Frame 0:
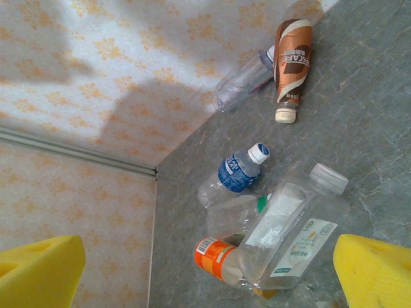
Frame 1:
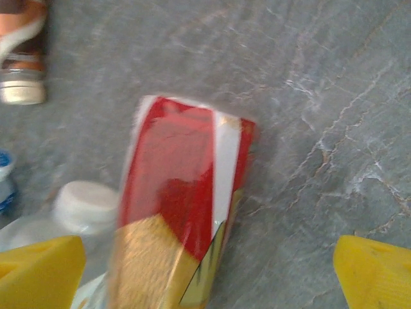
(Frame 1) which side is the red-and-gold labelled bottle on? Left.
